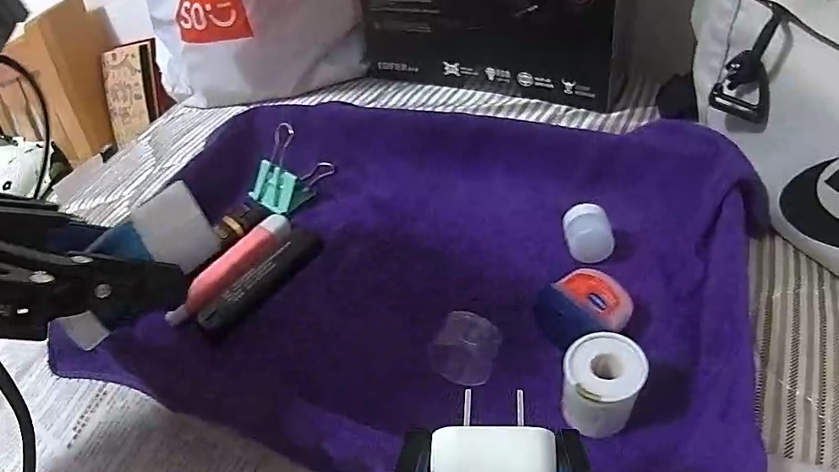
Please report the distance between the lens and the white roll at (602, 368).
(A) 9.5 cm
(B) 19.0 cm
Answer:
B
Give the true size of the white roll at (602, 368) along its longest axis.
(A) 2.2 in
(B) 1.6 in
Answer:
B
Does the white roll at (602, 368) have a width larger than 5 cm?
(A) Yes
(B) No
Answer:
B
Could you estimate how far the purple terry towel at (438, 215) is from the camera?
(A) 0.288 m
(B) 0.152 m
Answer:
A
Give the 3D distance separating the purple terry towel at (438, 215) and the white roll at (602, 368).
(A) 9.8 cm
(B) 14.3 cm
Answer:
B
